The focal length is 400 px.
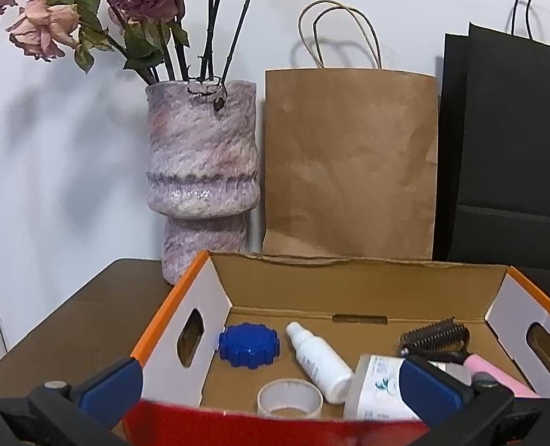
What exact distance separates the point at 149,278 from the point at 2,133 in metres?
0.387

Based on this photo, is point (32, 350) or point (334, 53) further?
point (334, 53)

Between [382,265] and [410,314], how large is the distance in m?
0.067

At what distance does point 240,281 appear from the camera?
0.404 metres

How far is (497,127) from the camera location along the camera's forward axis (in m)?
0.372

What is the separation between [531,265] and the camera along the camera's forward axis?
0.395m

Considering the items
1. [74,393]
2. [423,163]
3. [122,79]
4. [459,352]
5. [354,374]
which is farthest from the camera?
[122,79]

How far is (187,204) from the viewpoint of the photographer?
0.414 meters

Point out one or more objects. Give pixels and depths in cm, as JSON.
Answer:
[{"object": "small white bottle", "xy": [317, 361], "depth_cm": 29.4}, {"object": "tape roll", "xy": [289, 398], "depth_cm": 26.7}, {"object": "pink-handled black comb", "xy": [436, 335], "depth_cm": 34.3}, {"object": "open cardboard box", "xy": [328, 283], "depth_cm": 40.0}, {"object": "brown paper bag", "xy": [349, 165], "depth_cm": 44.7}, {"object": "flat white labelled bottle", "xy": [374, 386], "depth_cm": 23.8}]

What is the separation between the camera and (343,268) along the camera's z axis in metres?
0.394

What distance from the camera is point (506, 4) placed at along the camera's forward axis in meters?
0.418

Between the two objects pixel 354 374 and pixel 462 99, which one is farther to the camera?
pixel 462 99

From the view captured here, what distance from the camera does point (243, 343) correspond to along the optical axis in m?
0.330

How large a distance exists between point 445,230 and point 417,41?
0.798 feet

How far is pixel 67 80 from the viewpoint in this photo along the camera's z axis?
526mm

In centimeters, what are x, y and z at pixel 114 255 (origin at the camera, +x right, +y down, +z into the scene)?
(-25.1, 4.8, 59.5)

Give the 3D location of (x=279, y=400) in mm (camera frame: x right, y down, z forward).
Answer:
(3, 125, 265)

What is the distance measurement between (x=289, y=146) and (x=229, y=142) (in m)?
0.084
